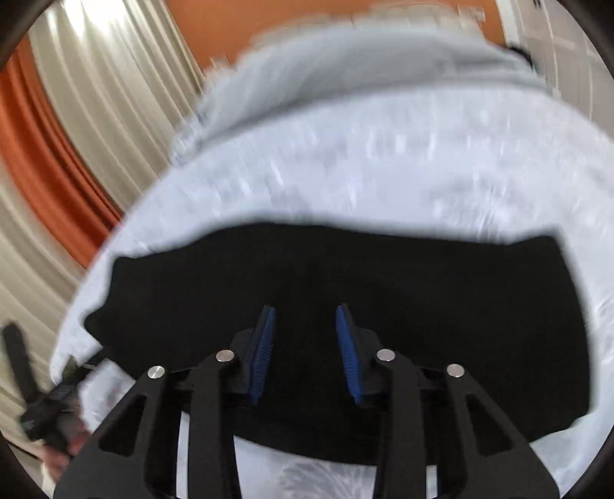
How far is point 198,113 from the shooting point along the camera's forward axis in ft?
2.449

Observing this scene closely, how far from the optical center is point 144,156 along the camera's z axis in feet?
3.690

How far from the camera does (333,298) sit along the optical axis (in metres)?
0.175

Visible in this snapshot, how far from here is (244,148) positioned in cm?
55.3

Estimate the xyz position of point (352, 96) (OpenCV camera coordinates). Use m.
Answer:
(0.132, -0.458, 0.594)

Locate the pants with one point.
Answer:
[441,307]

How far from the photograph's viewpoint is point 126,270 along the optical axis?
0.316 m

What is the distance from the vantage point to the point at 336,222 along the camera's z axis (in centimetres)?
24.6

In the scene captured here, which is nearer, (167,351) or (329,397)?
(329,397)

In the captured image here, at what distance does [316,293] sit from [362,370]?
108mm

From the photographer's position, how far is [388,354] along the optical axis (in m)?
0.079

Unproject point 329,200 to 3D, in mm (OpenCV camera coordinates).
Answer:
(24, -57, 274)

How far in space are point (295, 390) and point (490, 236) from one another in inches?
7.82

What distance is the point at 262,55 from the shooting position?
586mm

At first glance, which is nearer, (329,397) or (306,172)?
(329,397)

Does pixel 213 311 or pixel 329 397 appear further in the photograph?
pixel 213 311

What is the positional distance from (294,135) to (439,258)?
1.428 feet

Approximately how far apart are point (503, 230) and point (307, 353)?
7.71 inches
